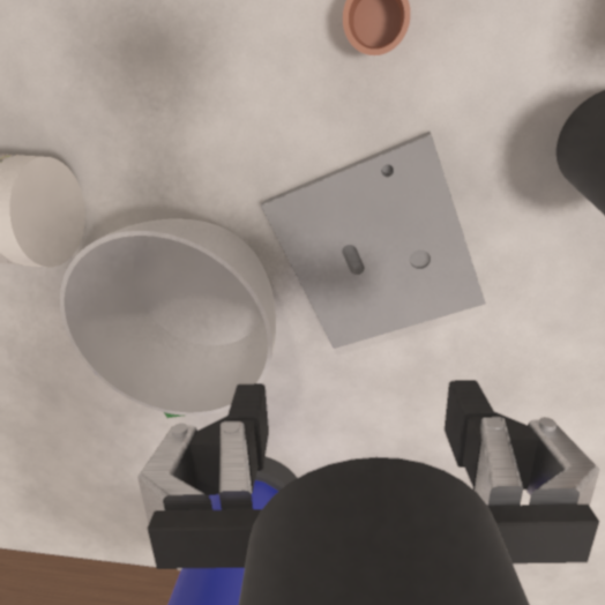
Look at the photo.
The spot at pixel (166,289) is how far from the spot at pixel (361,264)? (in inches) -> 5.4 inches
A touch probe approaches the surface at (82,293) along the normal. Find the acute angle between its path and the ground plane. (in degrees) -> 9°
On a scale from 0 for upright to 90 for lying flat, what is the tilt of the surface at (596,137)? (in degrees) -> 2°
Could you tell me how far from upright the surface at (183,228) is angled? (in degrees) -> 10°
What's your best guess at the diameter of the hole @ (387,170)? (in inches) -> 0.3 inches
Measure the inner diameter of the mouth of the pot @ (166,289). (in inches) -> 4.8 inches
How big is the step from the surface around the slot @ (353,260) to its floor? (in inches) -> 0.4 inches
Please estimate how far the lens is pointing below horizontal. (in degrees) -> 59°
